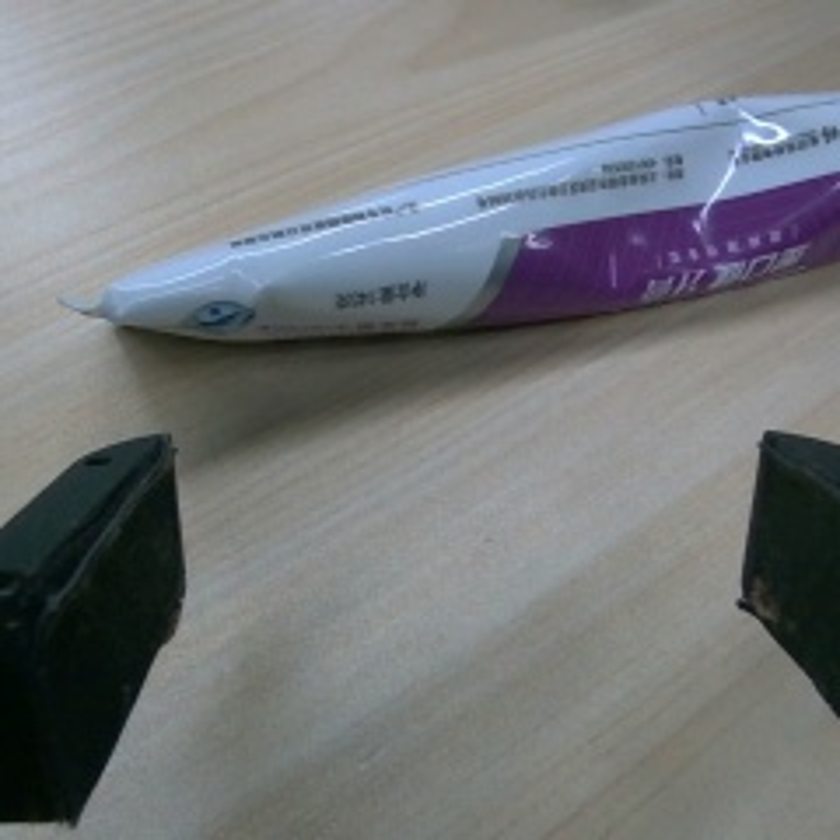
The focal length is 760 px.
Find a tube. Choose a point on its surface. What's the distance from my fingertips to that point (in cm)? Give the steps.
Where the fingertips would meet: at (470, 470), depth ≈ 11.4 cm
Tube: at (719, 194), depth ≈ 14.9 cm
Forward = object depth − fingertip depth = 14.9 − 11.4 = 3.5 cm
Right of the fingertips ≈ 5.2 cm
Down from the fingertips ≈ -5.2 cm
Straight-line distance = √(forward² + right² + down²) = √(3.5² + 5.2² + (-5.2)²) = 8.1 cm
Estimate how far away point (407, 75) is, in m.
0.204
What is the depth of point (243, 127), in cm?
19.1
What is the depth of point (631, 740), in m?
0.116
